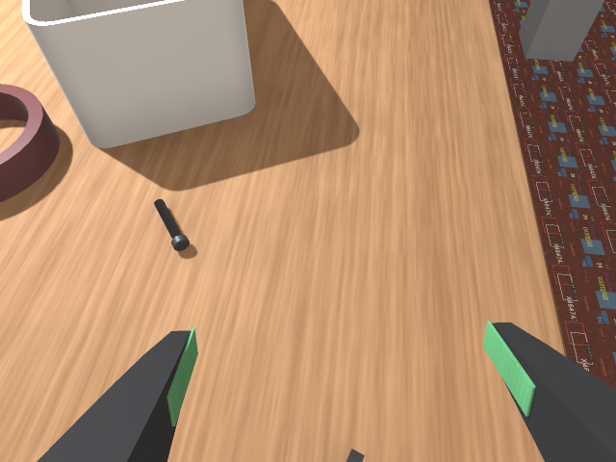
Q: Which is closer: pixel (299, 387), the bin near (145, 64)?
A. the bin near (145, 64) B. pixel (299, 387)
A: B
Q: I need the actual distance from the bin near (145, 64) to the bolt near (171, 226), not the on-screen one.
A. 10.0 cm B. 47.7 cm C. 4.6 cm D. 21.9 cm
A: A
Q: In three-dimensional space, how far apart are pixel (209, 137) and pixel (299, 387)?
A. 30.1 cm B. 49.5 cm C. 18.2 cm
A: C
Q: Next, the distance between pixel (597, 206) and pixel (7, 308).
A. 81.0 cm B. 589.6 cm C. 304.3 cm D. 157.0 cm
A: D
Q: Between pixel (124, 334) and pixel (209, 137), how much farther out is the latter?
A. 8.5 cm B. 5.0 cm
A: A
